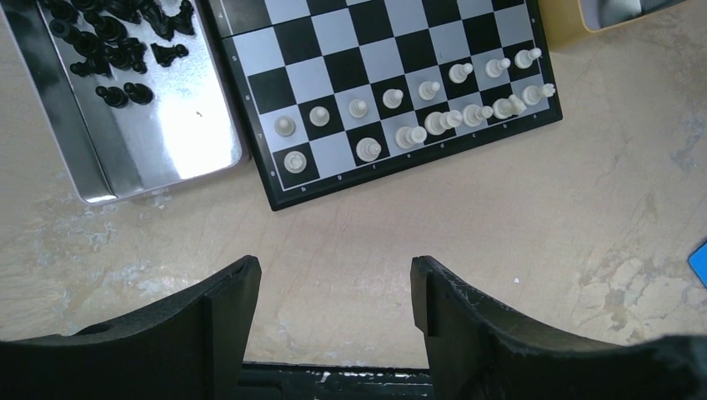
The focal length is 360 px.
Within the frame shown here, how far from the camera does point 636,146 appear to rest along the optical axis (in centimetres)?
37.1

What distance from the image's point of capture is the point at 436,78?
310mm

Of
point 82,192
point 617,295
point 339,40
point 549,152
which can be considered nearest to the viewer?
point 82,192

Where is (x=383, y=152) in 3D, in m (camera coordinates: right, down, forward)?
(0.021, -0.044, 0.307)

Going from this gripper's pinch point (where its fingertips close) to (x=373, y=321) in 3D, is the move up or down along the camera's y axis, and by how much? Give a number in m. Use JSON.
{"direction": "down", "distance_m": 0.087}

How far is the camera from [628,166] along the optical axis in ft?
1.220

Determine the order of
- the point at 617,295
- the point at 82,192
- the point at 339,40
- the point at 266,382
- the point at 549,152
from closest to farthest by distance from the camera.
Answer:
the point at 82,192 → the point at 339,40 → the point at 266,382 → the point at 549,152 → the point at 617,295

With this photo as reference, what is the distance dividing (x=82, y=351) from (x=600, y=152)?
432mm

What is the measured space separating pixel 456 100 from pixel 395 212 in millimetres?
114

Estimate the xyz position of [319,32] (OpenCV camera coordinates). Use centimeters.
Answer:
(-3.2, -13.9, 28.9)

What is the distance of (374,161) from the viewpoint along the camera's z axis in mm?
307

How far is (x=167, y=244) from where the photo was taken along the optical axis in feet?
0.985

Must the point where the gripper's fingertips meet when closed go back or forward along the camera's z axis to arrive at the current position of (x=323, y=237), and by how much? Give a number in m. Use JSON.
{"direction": "forward", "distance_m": 0.175}

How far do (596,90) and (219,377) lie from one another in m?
0.412

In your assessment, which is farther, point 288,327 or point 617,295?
point 617,295

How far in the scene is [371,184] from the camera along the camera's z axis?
326 mm

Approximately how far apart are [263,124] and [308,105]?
0.130ft

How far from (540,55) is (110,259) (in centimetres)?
41.1

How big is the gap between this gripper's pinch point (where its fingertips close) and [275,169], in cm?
16.6

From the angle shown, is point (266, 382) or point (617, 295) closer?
point (266, 382)

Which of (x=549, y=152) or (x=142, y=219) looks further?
(x=549, y=152)

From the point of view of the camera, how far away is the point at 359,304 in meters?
0.335

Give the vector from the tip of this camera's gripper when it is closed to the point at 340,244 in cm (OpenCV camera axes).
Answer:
(-0.9, 1.2, 17.8)

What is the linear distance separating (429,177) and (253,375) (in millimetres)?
242

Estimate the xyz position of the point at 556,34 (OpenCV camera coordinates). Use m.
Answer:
(0.178, -0.152, 0.318)

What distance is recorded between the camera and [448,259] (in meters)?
0.346

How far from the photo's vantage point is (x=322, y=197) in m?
0.319
